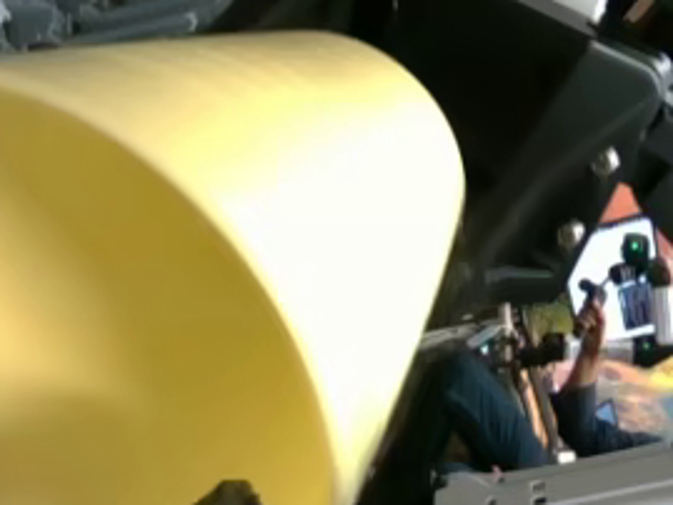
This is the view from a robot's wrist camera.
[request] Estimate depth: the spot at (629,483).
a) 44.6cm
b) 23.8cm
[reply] a
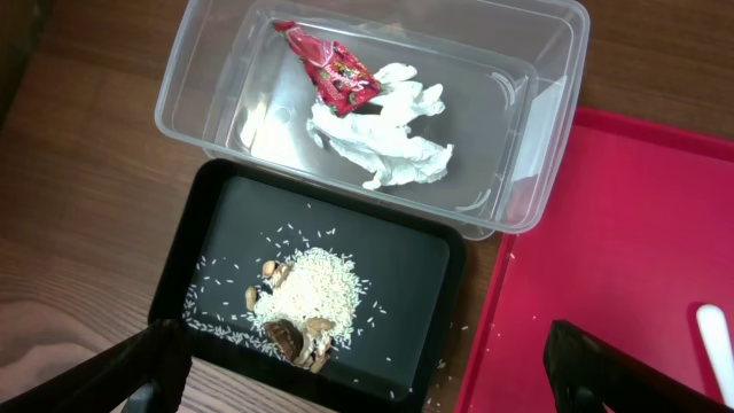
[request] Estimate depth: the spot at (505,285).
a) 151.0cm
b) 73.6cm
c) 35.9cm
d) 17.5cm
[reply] c
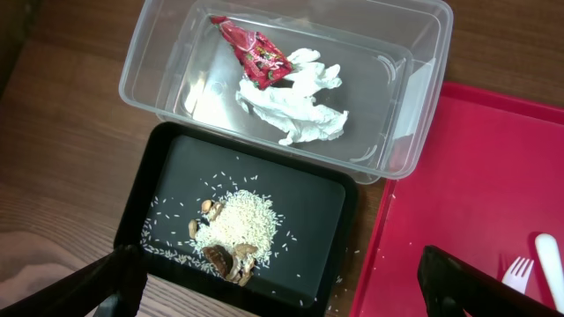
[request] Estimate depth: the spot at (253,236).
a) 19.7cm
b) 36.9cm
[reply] b
